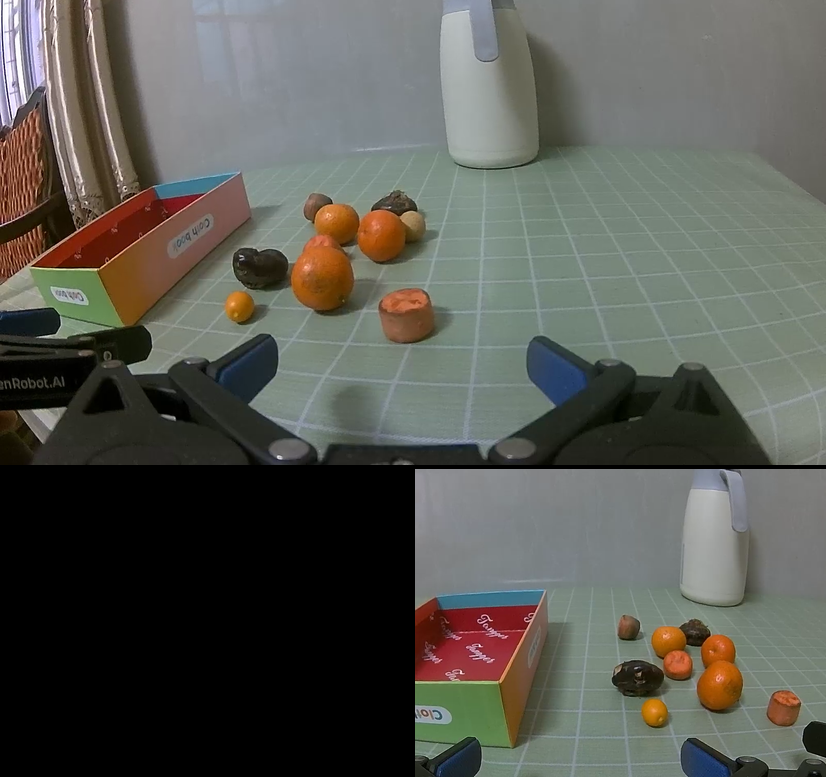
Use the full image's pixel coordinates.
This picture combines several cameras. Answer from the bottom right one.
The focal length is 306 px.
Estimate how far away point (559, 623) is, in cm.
45.9
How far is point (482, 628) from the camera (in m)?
0.424
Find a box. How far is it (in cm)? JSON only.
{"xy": [419, 708], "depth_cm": 20.1}
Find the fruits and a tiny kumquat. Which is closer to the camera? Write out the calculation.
Fruits: pixel (680, 666), depth ~ 29.7 cm
Tiny kumquat: pixel (654, 712), depth ~ 24.0 cm
Comparison: 24.0 < 29.7
Answer: tiny kumquat
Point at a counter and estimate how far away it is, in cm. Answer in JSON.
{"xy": [582, 752], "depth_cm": 22.6}
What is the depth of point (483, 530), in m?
0.598
